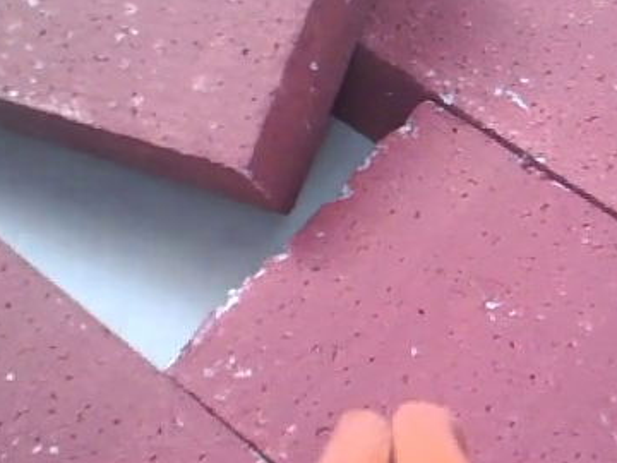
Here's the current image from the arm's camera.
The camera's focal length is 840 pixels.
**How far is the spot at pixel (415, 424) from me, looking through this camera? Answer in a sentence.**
In camera coordinates, the spot at pixel (415, 424) has a depth of 108 mm.

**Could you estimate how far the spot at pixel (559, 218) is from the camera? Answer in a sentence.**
In camera coordinates, the spot at pixel (559, 218) has a depth of 250 mm.

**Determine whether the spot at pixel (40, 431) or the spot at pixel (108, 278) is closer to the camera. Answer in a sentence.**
Comparing the spot at pixel (40, 431) with the spot at pixel (108, 278), the nearer to the camera is the spot at pixel (40, 431).

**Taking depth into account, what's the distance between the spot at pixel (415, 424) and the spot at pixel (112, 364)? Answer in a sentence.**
In the real scene, the spot at pixel (415, 424) and the spot at pixel (112, 364) are separated by 143 mm, point to point.

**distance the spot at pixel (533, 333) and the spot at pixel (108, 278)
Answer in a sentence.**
The distance separating the spot at pixel (533, 333) and the spot at pixel (108, 278) is roughly 146 mm.

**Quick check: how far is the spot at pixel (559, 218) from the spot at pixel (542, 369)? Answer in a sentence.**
The segment joining the spot at pixel (559, 218) and the spot at pixel (542, 369) has a length of 49 mm.

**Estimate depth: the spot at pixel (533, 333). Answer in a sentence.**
The estimated depth of the spot at pixel (533, 333) from the camera is 234 mm.

